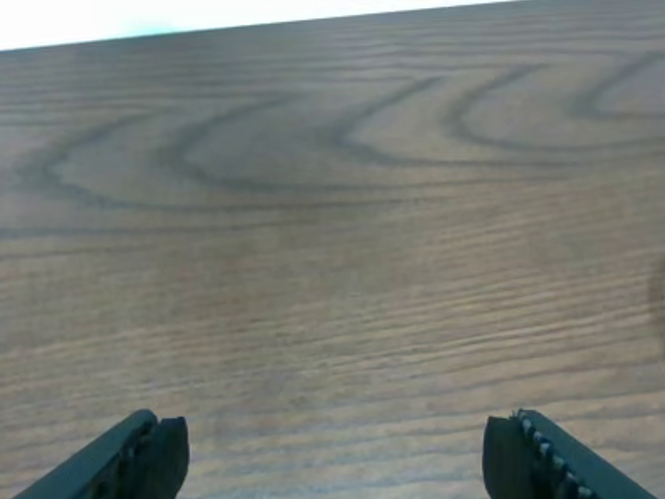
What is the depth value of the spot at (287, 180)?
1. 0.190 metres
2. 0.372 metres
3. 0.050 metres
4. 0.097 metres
2

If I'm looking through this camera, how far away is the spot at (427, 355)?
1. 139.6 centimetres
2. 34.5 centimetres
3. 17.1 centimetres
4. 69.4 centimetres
2

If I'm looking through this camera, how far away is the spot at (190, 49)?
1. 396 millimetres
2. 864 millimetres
1

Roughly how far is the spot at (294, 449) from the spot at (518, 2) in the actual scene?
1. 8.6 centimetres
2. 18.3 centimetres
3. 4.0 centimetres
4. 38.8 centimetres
4

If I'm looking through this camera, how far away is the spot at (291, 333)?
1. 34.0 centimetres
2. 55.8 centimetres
1

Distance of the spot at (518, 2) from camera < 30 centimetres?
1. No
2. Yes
1

